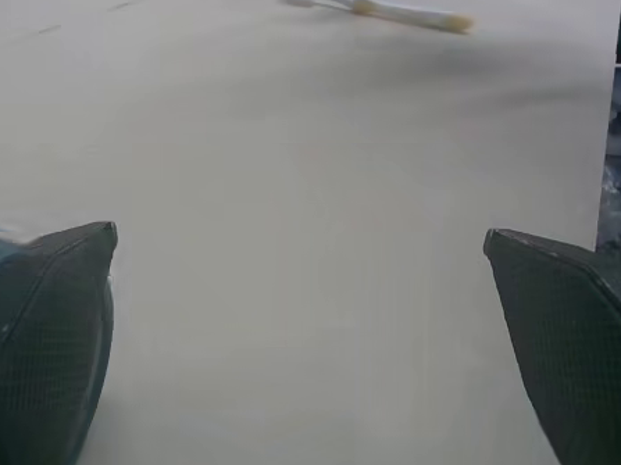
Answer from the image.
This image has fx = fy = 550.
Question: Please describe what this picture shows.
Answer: The picture shows two dark, textured gripper fingers over a plain, pale surface, with a slender white and yellowish object near the top edge and part of a bluish object at the left edge.

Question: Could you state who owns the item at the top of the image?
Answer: The owner of that item cannot be determined from the photo.

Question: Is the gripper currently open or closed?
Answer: The gripper is open.

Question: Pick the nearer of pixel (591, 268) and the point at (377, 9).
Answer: pixel (591, 268)

